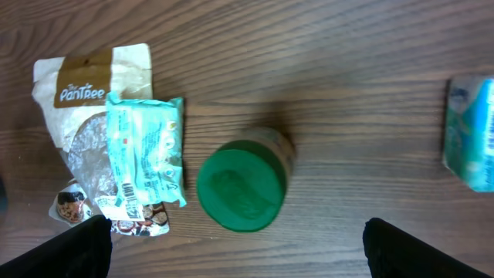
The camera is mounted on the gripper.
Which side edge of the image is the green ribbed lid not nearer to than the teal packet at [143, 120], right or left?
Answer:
left
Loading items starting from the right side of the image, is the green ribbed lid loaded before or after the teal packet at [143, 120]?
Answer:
before
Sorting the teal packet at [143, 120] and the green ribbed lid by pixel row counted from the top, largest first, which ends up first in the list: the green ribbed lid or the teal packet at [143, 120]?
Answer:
the green ribbed lid
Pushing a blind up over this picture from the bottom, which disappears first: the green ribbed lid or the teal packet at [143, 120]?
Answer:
the green ribbed lid
